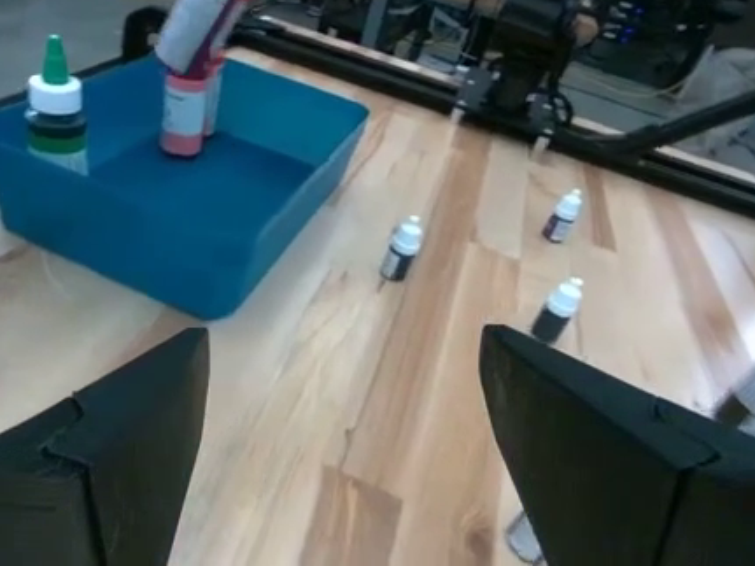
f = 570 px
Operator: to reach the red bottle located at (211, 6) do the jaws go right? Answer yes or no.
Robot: No.
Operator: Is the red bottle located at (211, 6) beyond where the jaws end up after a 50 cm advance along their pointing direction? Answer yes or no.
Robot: No.
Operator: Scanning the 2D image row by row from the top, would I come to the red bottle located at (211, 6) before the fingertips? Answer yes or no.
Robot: Yes.
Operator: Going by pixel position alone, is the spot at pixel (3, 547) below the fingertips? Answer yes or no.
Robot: Yes.
